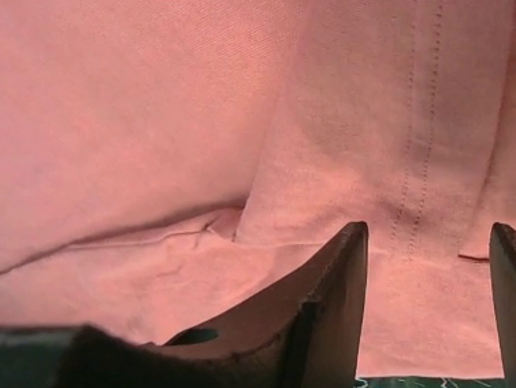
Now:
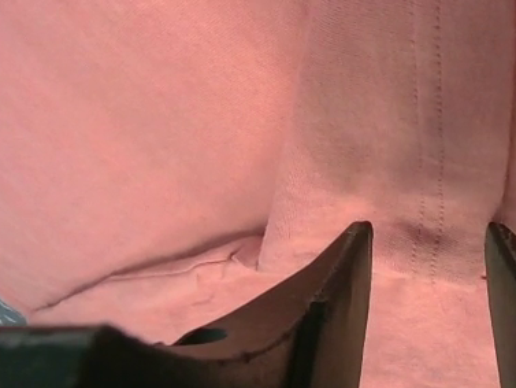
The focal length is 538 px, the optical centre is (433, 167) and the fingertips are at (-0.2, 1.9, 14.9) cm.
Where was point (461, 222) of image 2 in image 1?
[442, 205]
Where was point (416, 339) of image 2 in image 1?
[387, 313]
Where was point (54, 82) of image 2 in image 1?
[27, 44]
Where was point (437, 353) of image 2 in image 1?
[407, 327]
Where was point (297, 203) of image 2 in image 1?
[282, 177]
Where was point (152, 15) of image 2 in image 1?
out of view
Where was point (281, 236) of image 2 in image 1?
[263, 209]
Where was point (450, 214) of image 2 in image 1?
[432, 196]
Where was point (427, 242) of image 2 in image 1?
[407, 222]
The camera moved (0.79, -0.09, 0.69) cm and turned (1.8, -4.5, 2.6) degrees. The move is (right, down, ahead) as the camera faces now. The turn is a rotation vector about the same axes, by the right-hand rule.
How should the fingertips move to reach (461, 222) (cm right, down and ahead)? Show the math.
Match in image 1: (442, 205)
Lens distortion: small
Corrected for the turn = (442, 205) rotated by (-1.8, 4.5, -2.6) degrees = (487, 221)
Parallax in x = 487 - 461 = 26 px
Pixels from centre = 487 - 433 = 54 px
Depth = (focal length * move right - pixels from centre * move ahead) / parallax = (538 * 0.79 - 54 * 0.69) / 26 = (425.02 - 37.26) / 26 = 387.76 / 26 = 14.9 cm
Right of the camera = (x - centre x) * depth / focal length = (461 - 433) * 14.9 / 538 = 0.8 cm
Down from the camera = (y - centre y) * depth / focal length = (222 - 167) * 14.9 / 538 = 1.5 cm
Offset = (right, down, depth) - fingertips = (0.8, 1.5, 14.9) - (-0.2, 1.9, 14.9) = (1.0, -0.4, 0.0) cm
Between the fingers? yes
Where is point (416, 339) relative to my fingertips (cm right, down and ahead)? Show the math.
Match in image 1: (387, 313)
Lens distortion: small
Corrected for the turn = (387, 313) rotated by (-1.8, 4.5, -2.6) degrees = (436, 332)
Parallax in x = 436 - 416 = 20 px
Pixels from centre = 436 - 433 = 3 px
Depth = (focal length * move right - pixels from centre * move ahead) / parallax = (538 * 0.79 - 3 * 0.69) / 20 = (425.02 - 2.07) / 20 = 422.95 / 20 = 21.1 cm
Right of the camera = (x - centre x) * depth / focal length = (416 - 433) * 21.1 / 538 = -0.7 cm
Down from the camera = (y - centre y) * depth / focal length = (339 - 167) * 21.1 / 538 = 6.7 cm
Offset = (right, down, depth) - fingertips = (-0.7, 6.7, 21.1) - (-0.2, 1.9, 14.9) = (-0.5, 4.8, 6.2) cm
Between the fingers? no
